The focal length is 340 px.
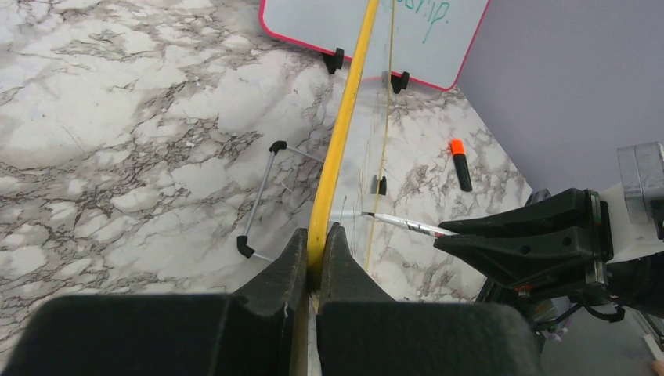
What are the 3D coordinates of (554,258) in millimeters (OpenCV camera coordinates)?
(169, 51, 259)

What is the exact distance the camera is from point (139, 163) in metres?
0.332

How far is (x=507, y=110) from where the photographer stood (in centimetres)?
78.1

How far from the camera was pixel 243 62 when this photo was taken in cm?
45.9

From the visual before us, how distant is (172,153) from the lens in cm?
35.4

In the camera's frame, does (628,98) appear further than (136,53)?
Yes

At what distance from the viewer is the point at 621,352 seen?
0.697 m

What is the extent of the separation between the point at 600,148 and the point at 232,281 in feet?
2.535

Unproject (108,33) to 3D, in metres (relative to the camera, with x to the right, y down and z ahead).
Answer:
(-0.248, -0.174, 0.368)

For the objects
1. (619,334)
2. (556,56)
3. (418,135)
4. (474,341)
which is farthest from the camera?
(619,334)

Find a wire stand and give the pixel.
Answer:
(262, 196)

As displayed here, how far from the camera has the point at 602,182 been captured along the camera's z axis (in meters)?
0.726

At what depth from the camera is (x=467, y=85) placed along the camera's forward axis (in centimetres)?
81.1

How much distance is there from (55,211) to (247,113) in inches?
8.90

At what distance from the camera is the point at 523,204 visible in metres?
0.741

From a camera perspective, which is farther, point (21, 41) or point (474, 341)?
point (21, 41)

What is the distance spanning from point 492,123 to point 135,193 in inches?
30.40

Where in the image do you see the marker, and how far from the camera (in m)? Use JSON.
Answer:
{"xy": [407, 225], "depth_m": 0.334}

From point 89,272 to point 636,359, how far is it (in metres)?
1.000
